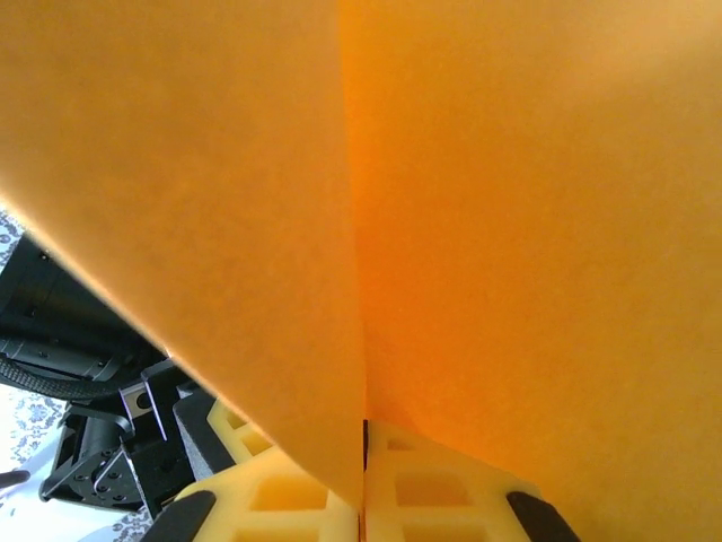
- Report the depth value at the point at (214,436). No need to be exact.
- 12 centimetres
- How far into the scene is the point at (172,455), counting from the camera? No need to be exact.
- 15 centimetres
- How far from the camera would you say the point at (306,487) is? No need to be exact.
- 7 centimetres
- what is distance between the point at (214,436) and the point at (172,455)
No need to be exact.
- 4 centimetres
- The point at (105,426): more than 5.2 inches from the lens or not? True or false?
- True
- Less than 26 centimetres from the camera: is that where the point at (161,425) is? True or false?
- True
